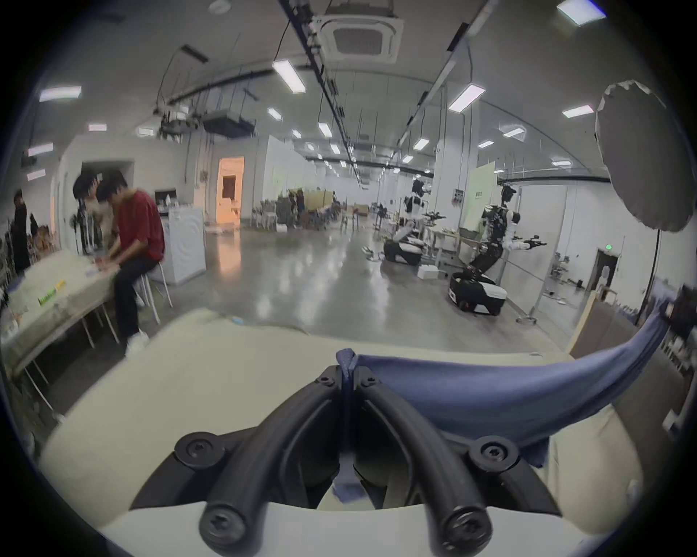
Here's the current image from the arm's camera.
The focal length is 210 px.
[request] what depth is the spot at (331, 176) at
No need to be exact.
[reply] That's 694 centimetres.
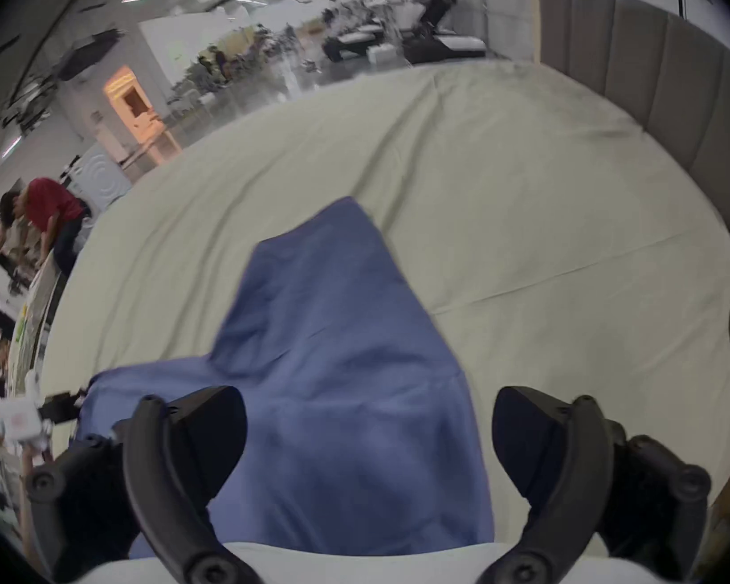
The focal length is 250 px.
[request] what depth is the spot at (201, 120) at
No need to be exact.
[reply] That's 290 centimetres.
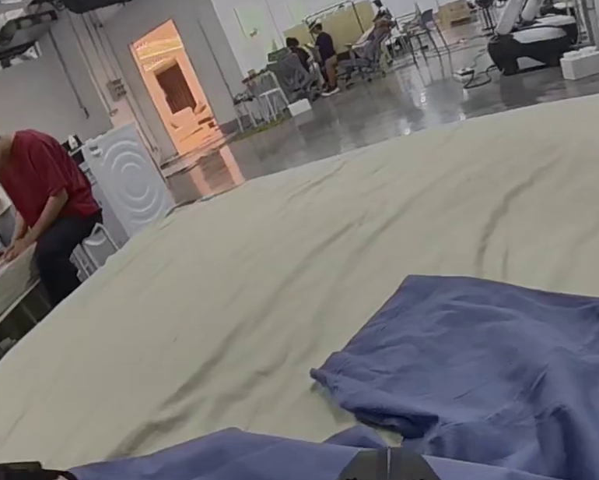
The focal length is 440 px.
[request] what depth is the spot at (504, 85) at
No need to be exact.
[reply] That's 332 centimetres.
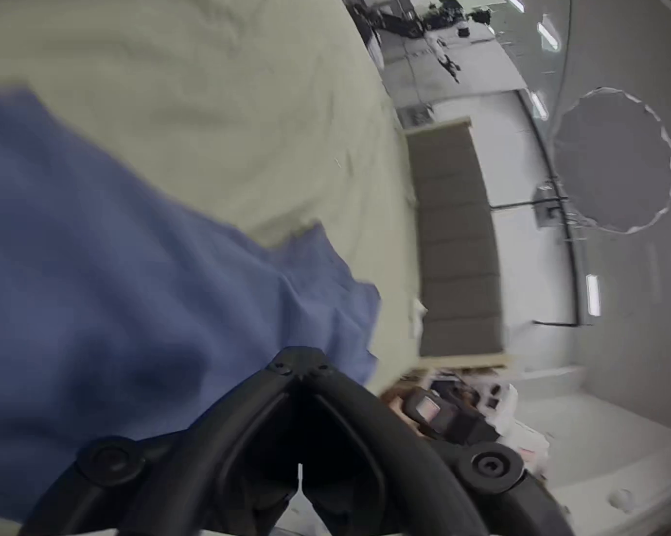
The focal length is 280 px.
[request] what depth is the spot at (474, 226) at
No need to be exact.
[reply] That's 110 centimetres.
